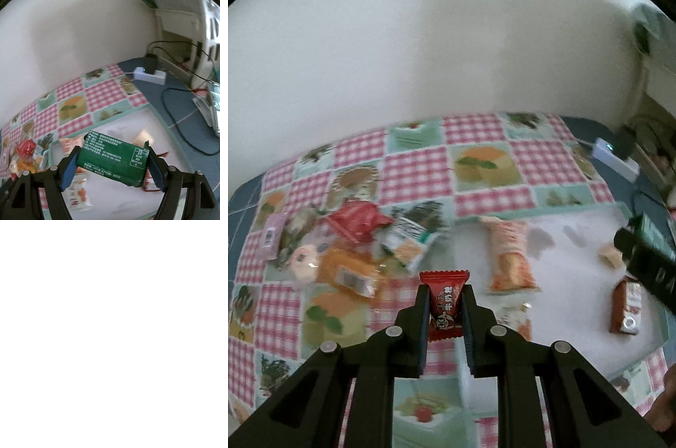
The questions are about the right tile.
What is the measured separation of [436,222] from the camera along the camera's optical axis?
0.300m

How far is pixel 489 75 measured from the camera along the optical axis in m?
0.371

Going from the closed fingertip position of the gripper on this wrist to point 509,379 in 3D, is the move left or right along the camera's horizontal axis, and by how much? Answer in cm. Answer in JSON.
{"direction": "right", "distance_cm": 2.4}

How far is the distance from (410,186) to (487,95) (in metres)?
0.280

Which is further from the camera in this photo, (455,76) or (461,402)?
(455,76)

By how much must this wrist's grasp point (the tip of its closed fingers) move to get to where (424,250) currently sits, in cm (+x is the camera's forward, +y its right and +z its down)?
(12.1, -2.6, -1.2)

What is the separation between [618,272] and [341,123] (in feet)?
2.021

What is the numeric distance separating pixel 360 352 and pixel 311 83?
53.1cm

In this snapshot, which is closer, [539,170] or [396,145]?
[539,170]

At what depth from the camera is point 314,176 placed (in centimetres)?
38.8

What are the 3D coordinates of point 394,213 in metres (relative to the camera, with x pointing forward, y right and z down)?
(0.315, -0.088, -0.015)

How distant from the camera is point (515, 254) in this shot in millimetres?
217

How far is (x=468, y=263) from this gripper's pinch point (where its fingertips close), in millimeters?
133

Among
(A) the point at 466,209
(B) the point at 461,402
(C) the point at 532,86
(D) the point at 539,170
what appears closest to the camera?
(B) the point at 461,402

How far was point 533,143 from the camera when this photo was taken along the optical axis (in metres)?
0.384

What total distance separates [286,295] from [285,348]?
0.088m

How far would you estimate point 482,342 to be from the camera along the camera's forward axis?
0.072m

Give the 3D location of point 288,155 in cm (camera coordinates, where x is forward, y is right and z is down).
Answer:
(45.1, -45.9, -20.3)

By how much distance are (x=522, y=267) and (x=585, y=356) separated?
0.467 feet

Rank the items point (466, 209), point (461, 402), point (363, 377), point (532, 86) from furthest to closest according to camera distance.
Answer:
point (532, 86) → point (466, 209) → point (461, 402) → point (363, 377)

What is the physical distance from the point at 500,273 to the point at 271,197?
534 millimetres

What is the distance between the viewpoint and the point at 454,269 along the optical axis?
25.4 cm

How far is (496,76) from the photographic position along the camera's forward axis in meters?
0.374

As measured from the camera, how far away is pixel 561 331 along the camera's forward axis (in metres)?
0.201

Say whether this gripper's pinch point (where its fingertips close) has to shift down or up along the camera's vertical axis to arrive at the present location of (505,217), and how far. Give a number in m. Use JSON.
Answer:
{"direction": "up", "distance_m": 0.052}

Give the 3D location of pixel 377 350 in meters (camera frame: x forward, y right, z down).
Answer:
(0.061, -0.026, 0.044)
